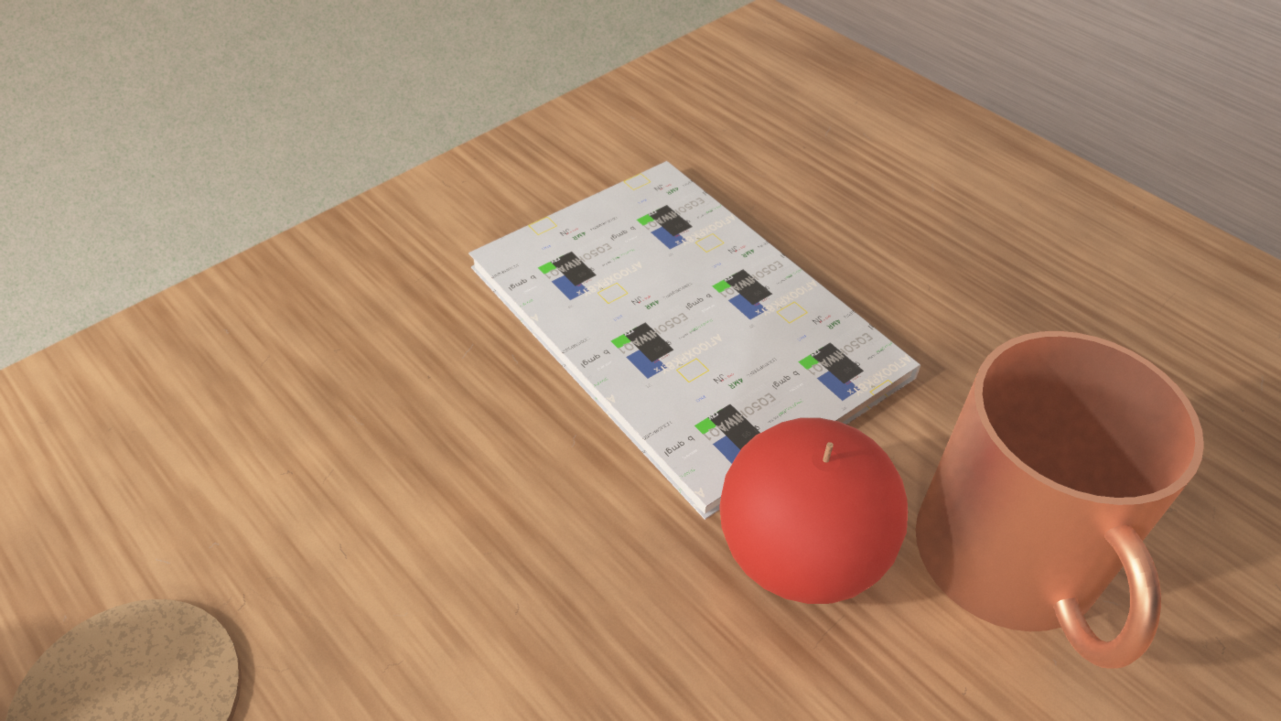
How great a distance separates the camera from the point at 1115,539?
35.2 cm

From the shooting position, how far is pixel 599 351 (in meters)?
0.50

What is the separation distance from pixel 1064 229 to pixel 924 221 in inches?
3.34

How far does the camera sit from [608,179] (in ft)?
2.02

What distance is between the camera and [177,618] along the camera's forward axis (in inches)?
16.19

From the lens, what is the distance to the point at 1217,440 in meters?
0.49

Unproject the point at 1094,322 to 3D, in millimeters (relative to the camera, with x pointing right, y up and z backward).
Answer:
(253, 21, -540)

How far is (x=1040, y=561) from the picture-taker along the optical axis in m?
0.38

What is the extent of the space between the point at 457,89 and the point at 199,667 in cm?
207.0

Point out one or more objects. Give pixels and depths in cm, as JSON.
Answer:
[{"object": "book", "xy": [687, 325], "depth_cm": 51.8}]

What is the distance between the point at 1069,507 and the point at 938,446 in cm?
13.3

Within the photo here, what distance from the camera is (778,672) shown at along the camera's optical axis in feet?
1.33

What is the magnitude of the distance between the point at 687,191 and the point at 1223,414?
315 mm

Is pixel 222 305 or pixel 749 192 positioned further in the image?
pixel 749 192

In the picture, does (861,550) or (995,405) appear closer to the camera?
(861,550)

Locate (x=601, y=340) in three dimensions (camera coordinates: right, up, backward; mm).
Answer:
(-20, 10, -510)

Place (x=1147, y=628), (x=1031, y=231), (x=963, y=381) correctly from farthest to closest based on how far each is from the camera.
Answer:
1. (x=1031, y=231)
2. (x=963, y=381)
3. (x=1147, y=628)

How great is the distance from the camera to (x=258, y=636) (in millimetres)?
411
